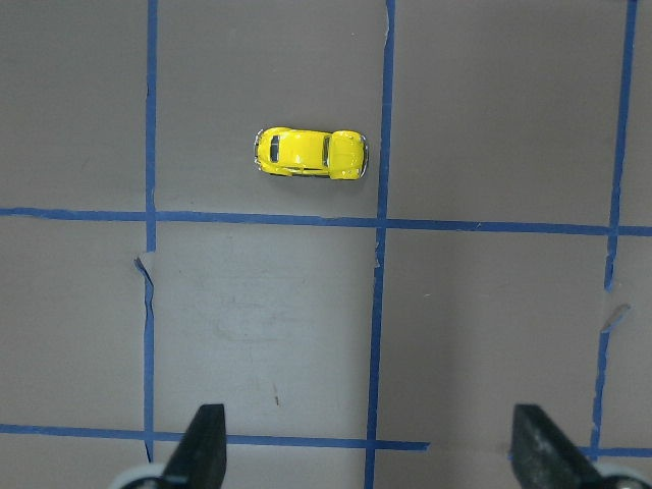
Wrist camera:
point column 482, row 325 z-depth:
49.9 centimetres
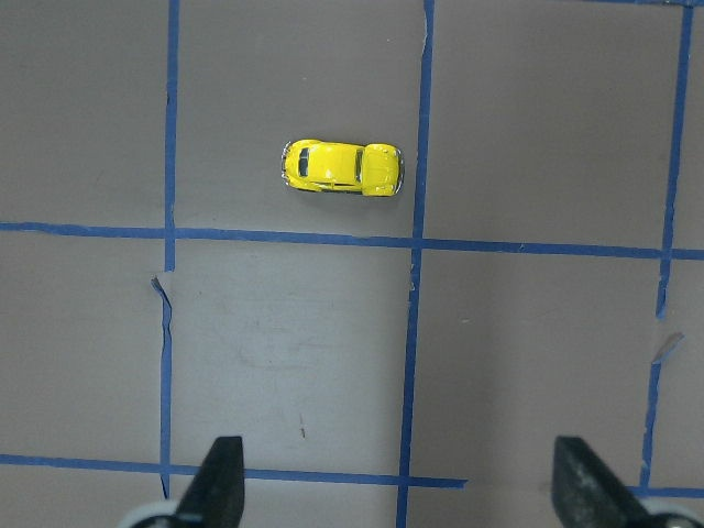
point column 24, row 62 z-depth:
48.3 centimetres
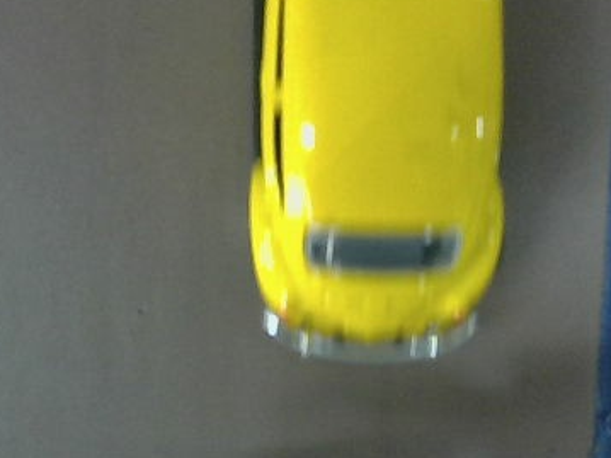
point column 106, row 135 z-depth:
16.6 centimetres
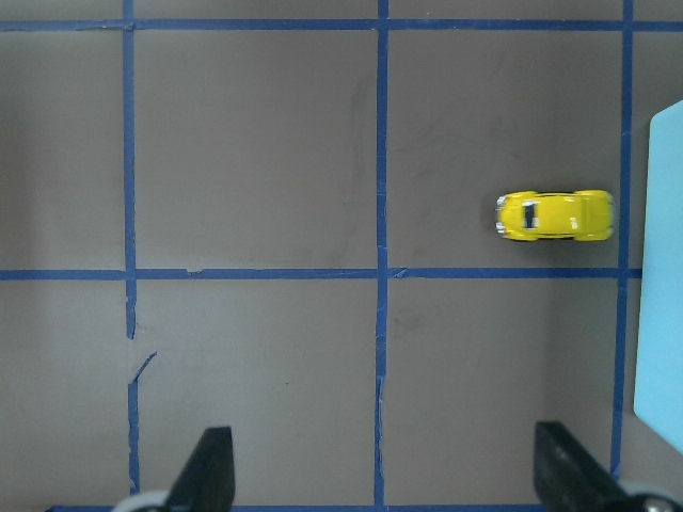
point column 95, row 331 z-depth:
48.5 centimetres
